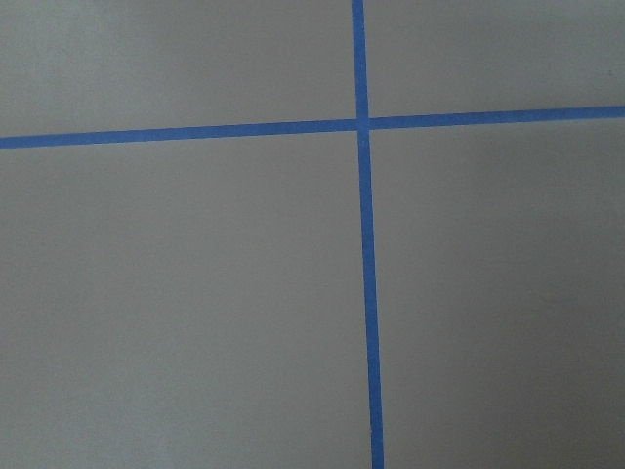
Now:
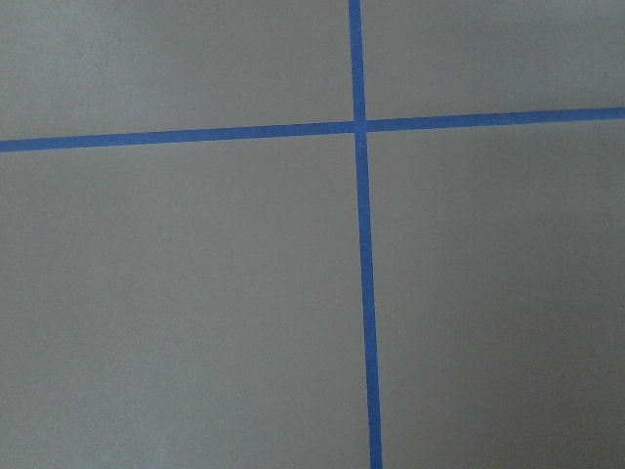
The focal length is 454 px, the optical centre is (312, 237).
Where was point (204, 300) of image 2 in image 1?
[205, 298]
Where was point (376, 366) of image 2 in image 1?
[378, 366]
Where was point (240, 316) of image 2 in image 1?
[241, 314]
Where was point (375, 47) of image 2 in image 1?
[378, 44]
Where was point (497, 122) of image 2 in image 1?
[500, 121]
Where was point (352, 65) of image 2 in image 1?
[354, 63]
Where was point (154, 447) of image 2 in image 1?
[155, 446]
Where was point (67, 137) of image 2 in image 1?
[68, 134]
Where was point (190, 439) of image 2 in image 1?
[191, 437]
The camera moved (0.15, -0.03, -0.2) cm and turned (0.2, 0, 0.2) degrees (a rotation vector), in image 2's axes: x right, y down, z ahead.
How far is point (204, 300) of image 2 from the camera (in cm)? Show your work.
In image 1: (205, 298)
Lens distortion: small
Without the rotation = (205, 298) rotated by (-0.2, 0, -0.2) degrees = (205, 300)
Parallax in x = 205 − 204 = 1 px, too small to triangulate
Depth by eye ≈ 38.2 cm
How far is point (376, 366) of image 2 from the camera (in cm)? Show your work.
In image 1: (378, 366)
Lens distortion: small
Without the rotation = (378, 366) rotated by (-0.2, 0, -0.2) degrees = (379, 367)
Parallax in x = 379 − 376 = 3 px, too small to triangulate
Depth by eye ≈ 37.8 cm
